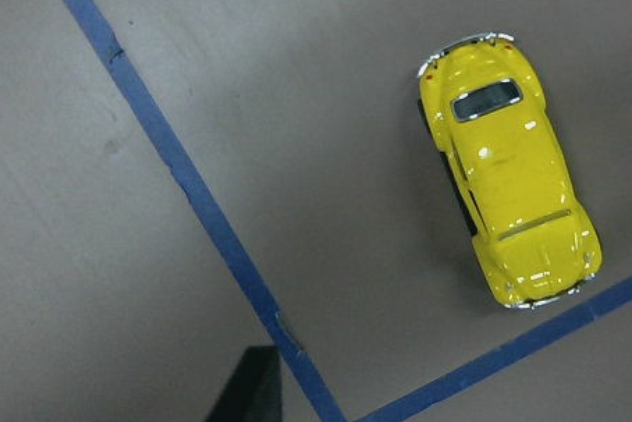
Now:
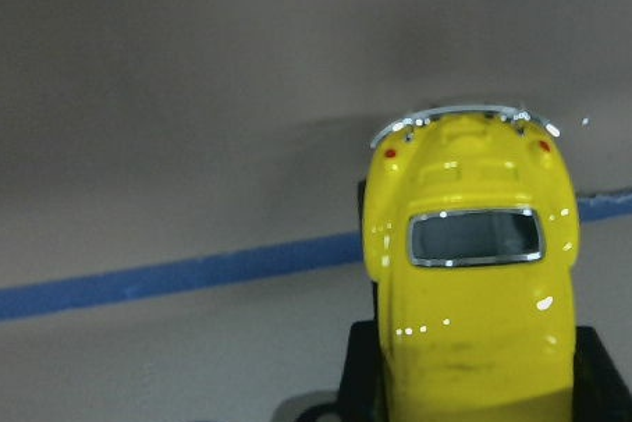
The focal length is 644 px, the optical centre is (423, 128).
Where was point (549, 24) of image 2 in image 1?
out of view
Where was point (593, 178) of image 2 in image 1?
out of view
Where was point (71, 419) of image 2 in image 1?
out of view
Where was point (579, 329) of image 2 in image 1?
on the gripper
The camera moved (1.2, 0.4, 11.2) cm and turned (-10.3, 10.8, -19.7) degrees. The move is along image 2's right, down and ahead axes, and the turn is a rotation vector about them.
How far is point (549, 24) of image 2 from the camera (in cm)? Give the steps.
Same point in image 1: out of view, so can't triangulate
Depth by eye ≈ 16.8 cm
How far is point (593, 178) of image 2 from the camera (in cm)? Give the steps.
Same point in image 1: out of view, so can't triangulate
Depth by eye ≈ 18.6 cm
